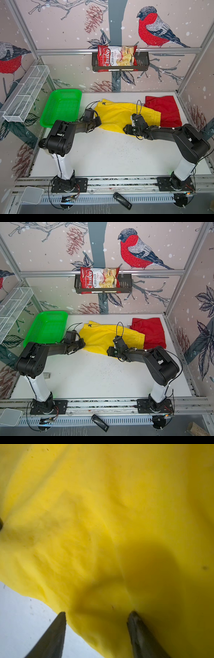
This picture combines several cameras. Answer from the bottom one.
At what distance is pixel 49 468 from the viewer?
0.129 metres

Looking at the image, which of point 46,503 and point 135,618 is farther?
point 46,503

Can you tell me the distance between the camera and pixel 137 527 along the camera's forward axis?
0.090 metres

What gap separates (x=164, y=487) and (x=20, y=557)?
0.505 ft

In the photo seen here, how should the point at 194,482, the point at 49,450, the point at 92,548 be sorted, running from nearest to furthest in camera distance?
the point at 194,482
the point at 92,548
the point at 49,450

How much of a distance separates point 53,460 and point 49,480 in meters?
0.025

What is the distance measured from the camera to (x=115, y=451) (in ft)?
0.301

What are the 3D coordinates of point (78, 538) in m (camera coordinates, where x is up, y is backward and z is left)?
(0.010, -0.107, 0.026)

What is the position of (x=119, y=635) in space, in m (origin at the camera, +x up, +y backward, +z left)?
(-0.063, -0.100, -0.010)

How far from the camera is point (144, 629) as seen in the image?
7.7 cm

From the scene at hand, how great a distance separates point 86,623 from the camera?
107 mm

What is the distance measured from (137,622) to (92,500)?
0.090 metres

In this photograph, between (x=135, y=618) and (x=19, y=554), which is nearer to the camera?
(x=135, y=618)

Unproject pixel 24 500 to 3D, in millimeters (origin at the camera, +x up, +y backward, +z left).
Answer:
(59, -143, 102)

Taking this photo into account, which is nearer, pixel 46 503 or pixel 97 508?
pixel 97 508

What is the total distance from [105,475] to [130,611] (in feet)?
0.329

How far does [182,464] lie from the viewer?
0.265 ft

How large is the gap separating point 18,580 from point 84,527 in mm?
109

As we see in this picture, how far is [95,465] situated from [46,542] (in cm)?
7.8

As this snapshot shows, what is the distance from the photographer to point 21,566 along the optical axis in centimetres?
13.6

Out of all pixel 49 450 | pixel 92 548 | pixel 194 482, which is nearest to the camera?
pixel 194 482

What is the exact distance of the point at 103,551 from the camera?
4.00 inches

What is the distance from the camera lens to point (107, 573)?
0.103 m
